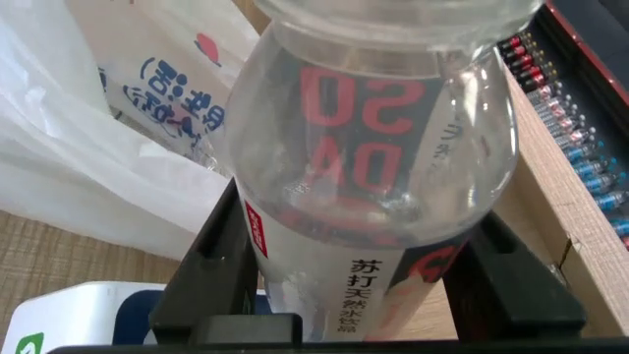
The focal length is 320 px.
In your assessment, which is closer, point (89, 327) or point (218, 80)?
point (89, 327)

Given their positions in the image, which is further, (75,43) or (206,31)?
(206,31)

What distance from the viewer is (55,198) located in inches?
5.94

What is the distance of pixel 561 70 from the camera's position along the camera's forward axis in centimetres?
179.0

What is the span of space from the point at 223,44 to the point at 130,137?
0.554 ft

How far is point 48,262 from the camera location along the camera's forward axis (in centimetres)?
16.3

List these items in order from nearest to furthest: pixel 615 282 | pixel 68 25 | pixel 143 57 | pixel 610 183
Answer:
pixel 68 25 < pixel 615 282 < pixel 143 57 < pixel 610 183

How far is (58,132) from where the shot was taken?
12.4 cm

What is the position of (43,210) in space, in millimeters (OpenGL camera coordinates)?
(-131, -17, -154)

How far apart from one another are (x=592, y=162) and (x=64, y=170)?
206.0 cm

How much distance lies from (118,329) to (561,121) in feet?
6.970

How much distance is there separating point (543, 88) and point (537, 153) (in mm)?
2012

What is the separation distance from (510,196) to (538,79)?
6.671 feet

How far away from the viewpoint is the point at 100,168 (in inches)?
5.16

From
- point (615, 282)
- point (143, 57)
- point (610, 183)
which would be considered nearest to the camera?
point (615, 282)

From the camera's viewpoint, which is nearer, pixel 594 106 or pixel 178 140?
pixel 178 140

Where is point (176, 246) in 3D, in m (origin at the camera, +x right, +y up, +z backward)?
(-0.082, -0.042, -0.191)

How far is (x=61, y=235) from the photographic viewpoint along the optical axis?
17.1 cm

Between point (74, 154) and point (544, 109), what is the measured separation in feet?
6.998

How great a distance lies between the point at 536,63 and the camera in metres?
1.859

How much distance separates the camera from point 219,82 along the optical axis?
28.9 centimetres

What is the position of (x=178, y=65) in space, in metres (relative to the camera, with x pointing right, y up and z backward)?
(-0.111, 0.091, -0.263)

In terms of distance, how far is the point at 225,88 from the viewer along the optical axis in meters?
0.295
